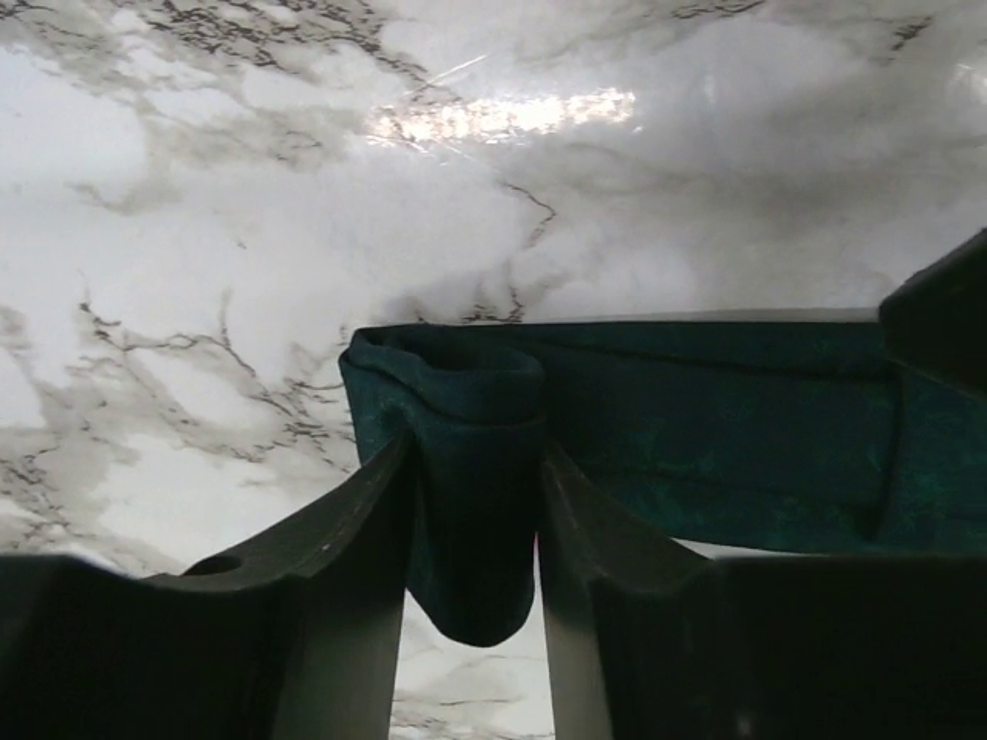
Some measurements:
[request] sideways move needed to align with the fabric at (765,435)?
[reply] 3 in to the right.
